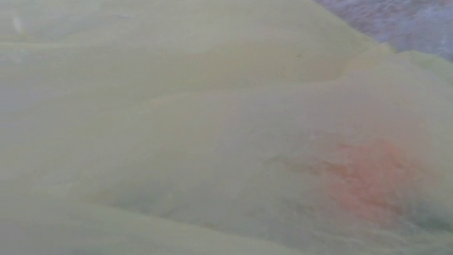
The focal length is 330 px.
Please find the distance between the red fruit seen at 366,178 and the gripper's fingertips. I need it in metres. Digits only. 0.137
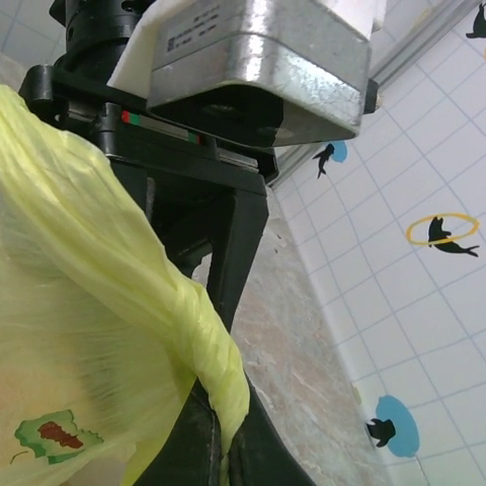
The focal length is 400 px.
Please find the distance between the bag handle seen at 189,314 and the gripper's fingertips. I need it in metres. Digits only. 0.024
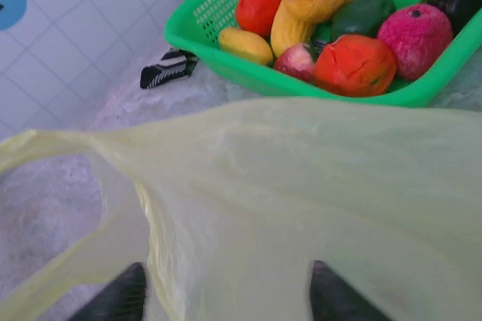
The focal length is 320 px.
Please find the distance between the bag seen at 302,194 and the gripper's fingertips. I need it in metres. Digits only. 0.183
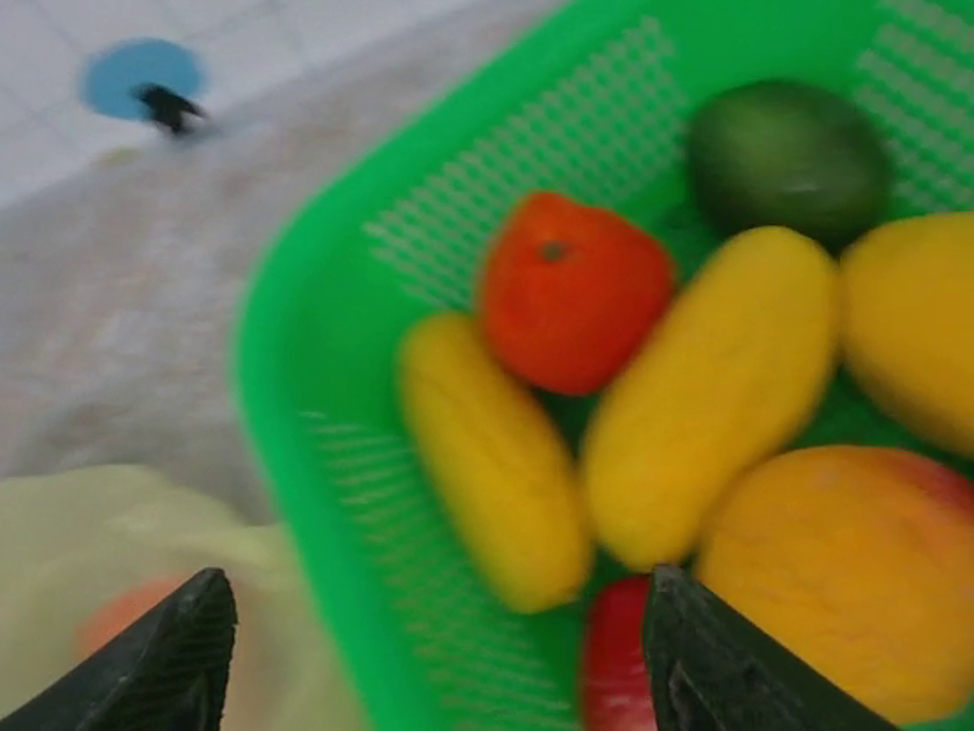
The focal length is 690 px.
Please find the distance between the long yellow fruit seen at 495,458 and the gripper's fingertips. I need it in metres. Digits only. 0.145
